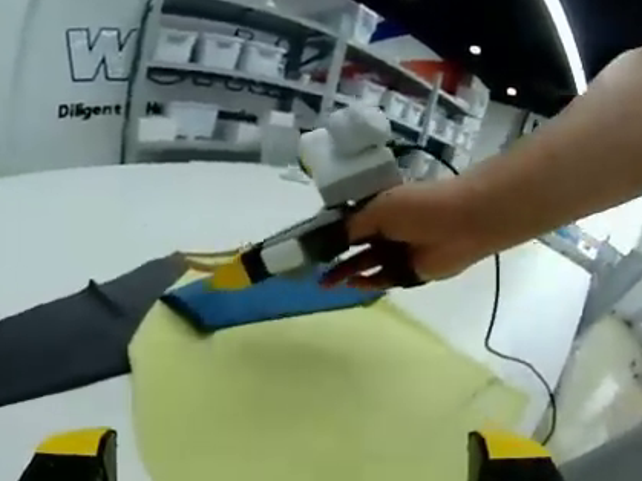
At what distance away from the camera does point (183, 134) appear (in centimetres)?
217.6

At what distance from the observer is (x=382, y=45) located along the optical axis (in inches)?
140.85

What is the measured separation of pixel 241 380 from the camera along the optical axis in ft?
0.817

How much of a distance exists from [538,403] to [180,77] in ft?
9.548

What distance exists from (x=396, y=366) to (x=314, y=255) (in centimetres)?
16.1

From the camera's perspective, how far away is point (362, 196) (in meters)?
0.247

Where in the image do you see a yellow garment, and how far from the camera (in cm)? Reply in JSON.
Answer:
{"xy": [304, 429], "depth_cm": 21.8}

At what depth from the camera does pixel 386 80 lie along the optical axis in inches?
141.11

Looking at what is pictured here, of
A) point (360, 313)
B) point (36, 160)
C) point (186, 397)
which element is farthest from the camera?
point (36, 160)

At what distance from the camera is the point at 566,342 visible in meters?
0.478

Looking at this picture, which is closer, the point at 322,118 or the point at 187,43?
the point at 187,43

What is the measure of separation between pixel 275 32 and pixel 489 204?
3.089m

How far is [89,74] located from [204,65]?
0.988m

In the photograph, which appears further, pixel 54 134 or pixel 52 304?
pixel 54 134

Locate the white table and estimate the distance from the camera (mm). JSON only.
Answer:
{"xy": [28, 230], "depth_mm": 387}

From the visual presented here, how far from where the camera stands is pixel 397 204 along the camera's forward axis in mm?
233

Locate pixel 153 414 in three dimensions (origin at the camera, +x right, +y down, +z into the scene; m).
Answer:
(-0.122, 0.124, 0.190)

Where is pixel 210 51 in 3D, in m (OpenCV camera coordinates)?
(-0.711, -1.336, 1.881)

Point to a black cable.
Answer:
(492,323)

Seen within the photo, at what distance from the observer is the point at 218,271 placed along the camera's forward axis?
0.268 m
